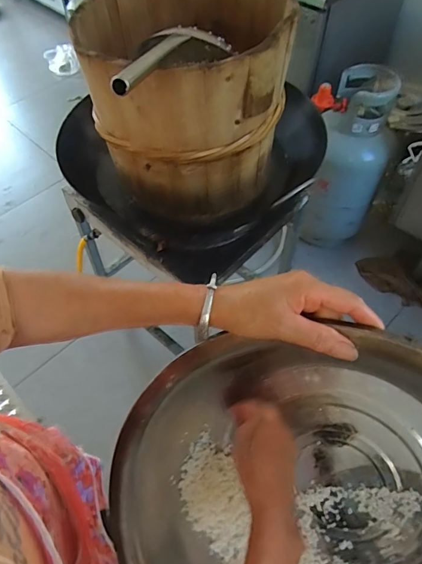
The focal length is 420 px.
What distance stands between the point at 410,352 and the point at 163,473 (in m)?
0.297

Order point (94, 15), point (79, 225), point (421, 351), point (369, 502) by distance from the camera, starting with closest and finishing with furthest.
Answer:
point (421, 351) < point (369, 502) < point (94, 15) < point (79, 225)

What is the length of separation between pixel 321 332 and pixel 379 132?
117.9cm

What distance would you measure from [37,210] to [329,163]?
129.4cm

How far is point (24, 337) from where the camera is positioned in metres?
0.383

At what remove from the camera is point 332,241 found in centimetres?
160.6

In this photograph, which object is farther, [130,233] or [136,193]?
[130,233]

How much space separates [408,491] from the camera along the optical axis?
0.456 m

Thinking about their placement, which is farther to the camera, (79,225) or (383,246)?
(383,246)

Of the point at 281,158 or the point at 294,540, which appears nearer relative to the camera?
the point at 294,540

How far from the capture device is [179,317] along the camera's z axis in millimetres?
358

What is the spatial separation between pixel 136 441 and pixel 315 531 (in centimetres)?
24.8

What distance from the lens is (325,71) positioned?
1.723m

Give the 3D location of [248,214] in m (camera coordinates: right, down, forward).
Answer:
(0.082, -0.152, 0.924)

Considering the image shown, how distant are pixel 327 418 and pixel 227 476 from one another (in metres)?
0.144

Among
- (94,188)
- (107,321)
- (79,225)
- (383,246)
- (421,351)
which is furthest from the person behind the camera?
(383,246)

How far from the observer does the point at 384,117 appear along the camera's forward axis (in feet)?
4.175

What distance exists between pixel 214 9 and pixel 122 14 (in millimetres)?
194

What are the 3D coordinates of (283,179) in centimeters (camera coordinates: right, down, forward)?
(16.5, -23.7, 95.5)

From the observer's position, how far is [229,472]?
522 mm

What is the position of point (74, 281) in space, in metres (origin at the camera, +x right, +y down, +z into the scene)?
(-0.126, -0.001, 0.379)

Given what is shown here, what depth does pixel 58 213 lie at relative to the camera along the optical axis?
6.237 feet

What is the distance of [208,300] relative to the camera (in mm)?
348
